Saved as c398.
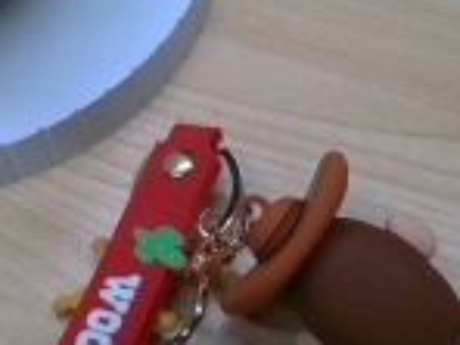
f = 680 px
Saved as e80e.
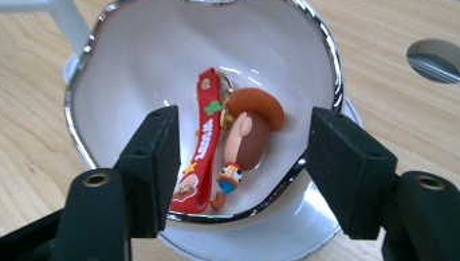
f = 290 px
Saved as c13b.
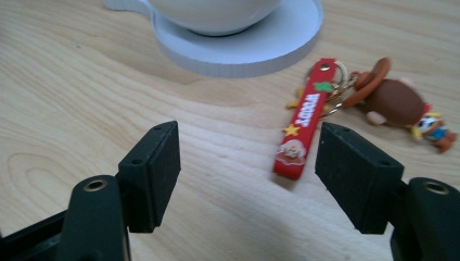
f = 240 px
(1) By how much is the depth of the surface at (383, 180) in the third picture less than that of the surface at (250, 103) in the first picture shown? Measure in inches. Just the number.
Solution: 4.7
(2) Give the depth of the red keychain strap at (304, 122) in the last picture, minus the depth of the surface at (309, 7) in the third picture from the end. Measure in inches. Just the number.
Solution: -2.1
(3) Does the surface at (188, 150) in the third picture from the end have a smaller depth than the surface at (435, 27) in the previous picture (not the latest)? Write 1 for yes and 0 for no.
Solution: 1
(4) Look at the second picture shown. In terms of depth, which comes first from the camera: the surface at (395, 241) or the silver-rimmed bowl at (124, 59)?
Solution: surface at (395, 241)
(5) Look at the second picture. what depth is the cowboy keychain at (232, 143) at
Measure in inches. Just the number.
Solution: 6.5
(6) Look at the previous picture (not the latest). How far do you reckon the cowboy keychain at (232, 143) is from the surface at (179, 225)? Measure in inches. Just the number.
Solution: 2.2
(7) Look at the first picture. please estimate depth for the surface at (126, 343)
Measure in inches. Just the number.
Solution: 5.4
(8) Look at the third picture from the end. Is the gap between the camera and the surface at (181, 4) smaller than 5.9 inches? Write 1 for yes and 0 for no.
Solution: 0
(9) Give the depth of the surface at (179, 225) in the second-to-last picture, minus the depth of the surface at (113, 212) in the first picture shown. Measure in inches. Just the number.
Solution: -1.6
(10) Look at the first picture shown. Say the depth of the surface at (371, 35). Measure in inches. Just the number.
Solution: 8.0
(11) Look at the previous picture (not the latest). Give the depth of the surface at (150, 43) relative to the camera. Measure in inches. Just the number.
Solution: 7.0
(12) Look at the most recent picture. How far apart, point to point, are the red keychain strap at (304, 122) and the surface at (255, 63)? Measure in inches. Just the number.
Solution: 2.6
